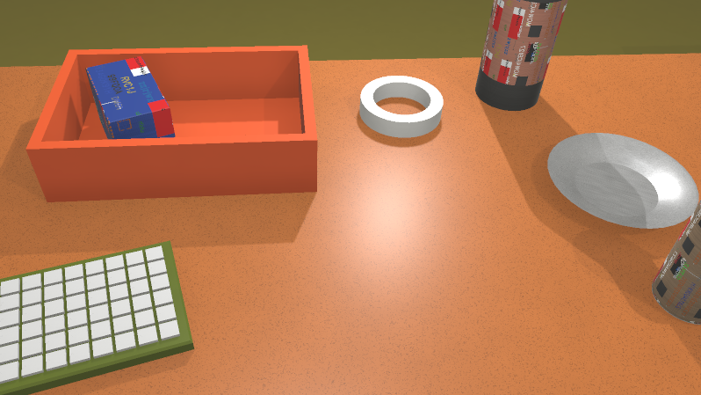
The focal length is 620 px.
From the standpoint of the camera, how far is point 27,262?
619mm

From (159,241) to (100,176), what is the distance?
9.9 centimetres

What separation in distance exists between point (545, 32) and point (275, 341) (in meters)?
0.501

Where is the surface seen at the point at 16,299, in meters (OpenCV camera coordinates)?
(-0.308, 0.094, 0.564)

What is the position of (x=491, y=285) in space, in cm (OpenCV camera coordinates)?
(14.1, 8.8, 62.4)

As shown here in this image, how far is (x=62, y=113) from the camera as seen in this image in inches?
27.91

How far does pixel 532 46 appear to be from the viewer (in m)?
0.783

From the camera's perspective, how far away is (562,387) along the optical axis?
544 millimetres

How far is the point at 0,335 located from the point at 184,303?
0.520 feet

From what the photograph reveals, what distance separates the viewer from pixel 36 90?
839 millimetres

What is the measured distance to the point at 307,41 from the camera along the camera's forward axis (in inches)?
100.40

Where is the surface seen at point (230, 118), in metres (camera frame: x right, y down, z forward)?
(-0.156, -0.103, 0.806)

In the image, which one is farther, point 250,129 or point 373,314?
point 250,129

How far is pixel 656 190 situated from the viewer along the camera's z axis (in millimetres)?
736

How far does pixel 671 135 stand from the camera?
825 millimetres

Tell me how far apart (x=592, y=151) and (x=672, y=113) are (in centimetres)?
17.6

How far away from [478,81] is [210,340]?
52.0 cm

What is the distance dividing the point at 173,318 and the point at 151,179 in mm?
184

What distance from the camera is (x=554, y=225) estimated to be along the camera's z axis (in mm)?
691
